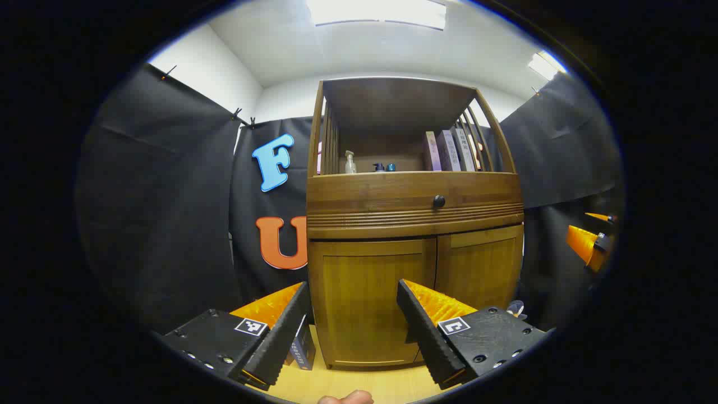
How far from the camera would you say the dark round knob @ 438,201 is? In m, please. 0.342 m
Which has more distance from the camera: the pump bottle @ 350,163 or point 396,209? The pump bottle @ 350,163
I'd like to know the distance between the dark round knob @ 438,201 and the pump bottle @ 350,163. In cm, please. 48.2 cm
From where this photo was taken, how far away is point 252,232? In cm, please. 75.4 cm
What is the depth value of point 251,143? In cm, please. 84.5 cm
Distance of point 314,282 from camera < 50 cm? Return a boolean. True
